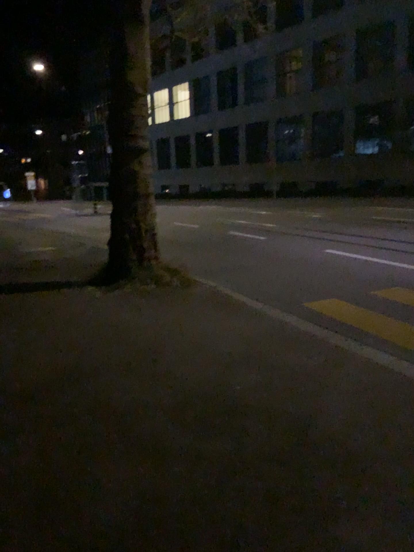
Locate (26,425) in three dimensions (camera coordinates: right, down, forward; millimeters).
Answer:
(-1170, 1005, 2998)

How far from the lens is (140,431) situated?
289 cm

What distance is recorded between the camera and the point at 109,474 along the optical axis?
2461 millimetres

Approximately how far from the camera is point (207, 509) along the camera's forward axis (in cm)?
220

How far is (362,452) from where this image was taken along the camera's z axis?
2654 mm

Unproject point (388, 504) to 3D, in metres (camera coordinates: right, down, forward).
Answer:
(0.87, 1.13, 2.22)

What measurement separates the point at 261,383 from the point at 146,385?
2.92 feet

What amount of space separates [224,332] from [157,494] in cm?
261

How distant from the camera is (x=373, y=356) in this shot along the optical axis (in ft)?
13.8

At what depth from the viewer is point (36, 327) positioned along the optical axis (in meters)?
4.97

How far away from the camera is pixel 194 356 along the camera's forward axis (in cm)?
420

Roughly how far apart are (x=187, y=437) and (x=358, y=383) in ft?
4.99

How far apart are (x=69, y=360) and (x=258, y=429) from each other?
1.95 metres

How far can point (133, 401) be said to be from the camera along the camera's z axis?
3.31 metres

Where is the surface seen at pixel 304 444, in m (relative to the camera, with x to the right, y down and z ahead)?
(0.58, 1.04, 2.75)

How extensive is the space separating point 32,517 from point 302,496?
129 cm

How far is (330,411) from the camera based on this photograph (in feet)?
10.3
